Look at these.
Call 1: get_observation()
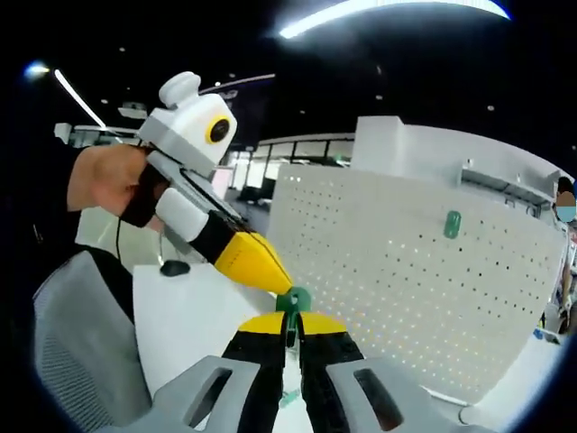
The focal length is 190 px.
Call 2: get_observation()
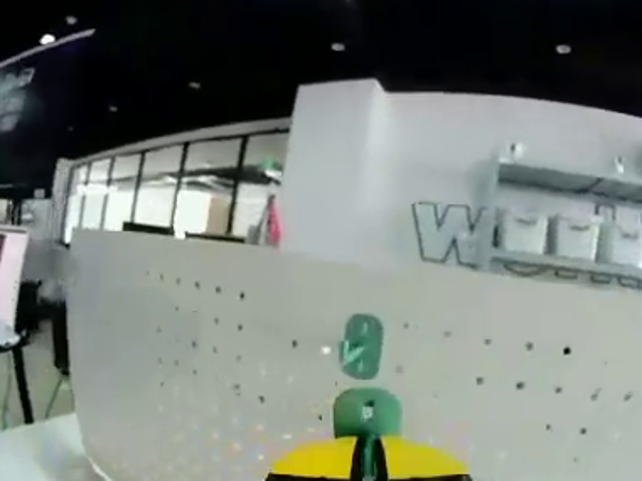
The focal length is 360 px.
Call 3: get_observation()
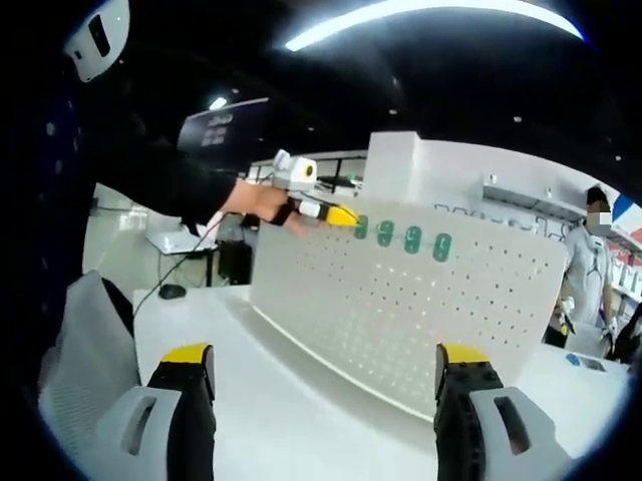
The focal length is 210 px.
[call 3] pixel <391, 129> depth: 269.6 cm.
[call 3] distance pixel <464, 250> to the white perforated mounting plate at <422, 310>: 11.8 cm.
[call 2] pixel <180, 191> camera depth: 440.3 cm.
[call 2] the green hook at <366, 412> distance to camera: 11.7 cm.
